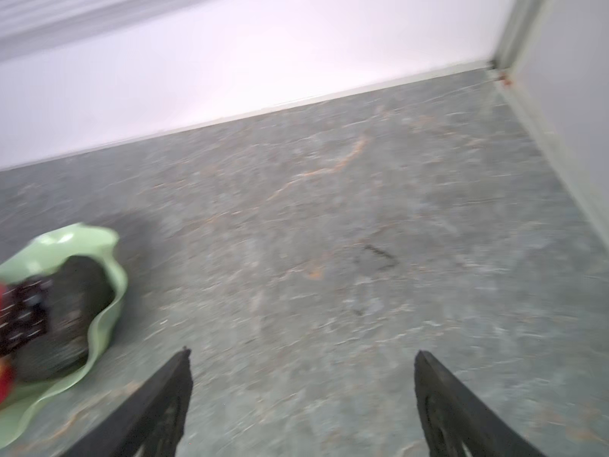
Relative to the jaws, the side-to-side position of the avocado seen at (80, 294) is 9.2 inches left.
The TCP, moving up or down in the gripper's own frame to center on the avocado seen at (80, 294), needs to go 4.0 inches down.
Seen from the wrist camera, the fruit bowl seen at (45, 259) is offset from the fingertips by 13.9 inches left.
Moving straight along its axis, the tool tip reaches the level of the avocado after 5.9 inches.
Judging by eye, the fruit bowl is 14.0 inches from the camera.
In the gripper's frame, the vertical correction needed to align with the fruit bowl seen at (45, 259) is 4.6 inches down.
